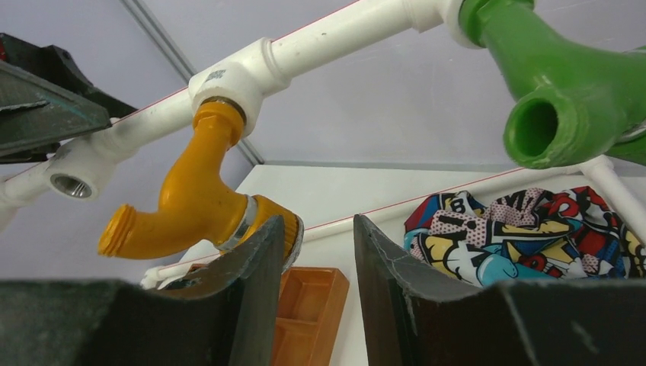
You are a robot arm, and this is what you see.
Along the viewing direction, how far away is pixel (150, 282) (cm)?
76.2
Along the viewing direction, how far away is pixel (545, 272) (cm)?
37.3
Along the viewing direction, how far away is pixel (84, 133) (cm)?
21.4
Along the viewing direction, how far away is pixel (491, 195) (cm)?
51.7
Along the viewing direction, how far away is pixel (42, 57) (cm)?
28.9
Along the viewing direction, how far away is pixel (214, 21) (cm)?
66.3
What depth does the camera see pixel (232, 158) at (cm)?
94.2
